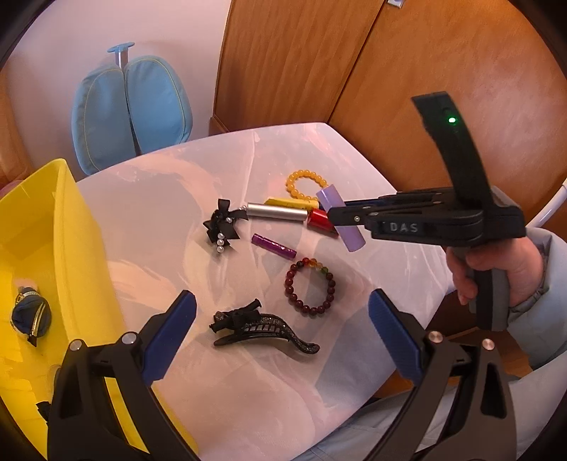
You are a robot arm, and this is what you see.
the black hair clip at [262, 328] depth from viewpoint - 19.8 cm
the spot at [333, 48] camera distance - 39.1 cm
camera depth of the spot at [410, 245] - 35.3 cm
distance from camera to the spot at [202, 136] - 117.1 cm
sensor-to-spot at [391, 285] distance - 29.4 cm
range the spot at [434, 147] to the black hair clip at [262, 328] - 46.5 cm
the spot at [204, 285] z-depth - 23.1 cm
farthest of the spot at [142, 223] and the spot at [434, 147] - the spot at [434, 147]
